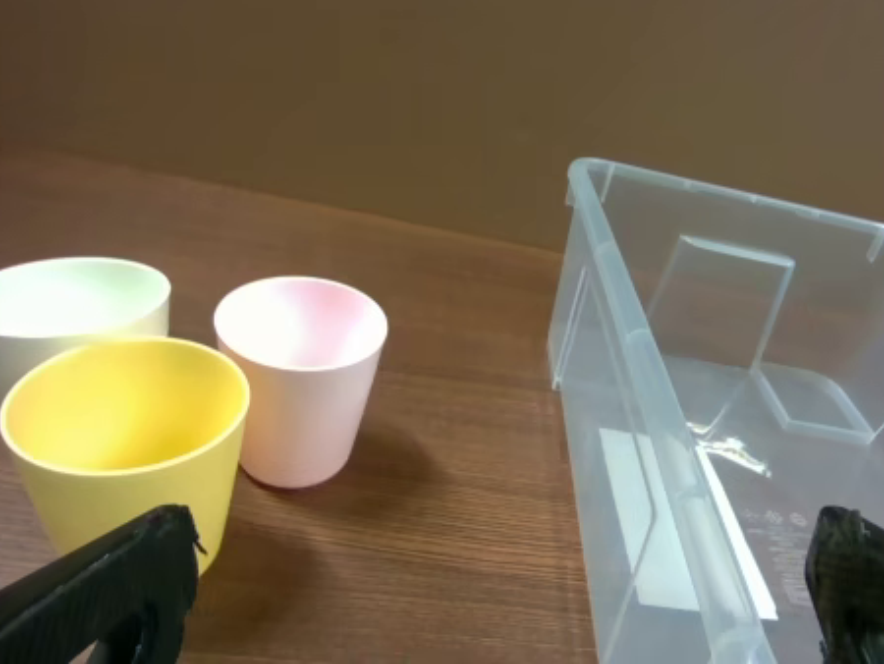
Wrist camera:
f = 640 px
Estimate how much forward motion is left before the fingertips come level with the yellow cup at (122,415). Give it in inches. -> 5.5in
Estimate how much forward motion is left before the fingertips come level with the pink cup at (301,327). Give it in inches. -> 8.7in
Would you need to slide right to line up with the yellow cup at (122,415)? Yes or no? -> no
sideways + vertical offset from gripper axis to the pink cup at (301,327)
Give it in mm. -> left by 106mm and down by 80mm
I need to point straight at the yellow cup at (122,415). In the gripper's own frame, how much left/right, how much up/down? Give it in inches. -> left by 6.1in and down by 3.0in
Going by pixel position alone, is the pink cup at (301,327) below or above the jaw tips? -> above
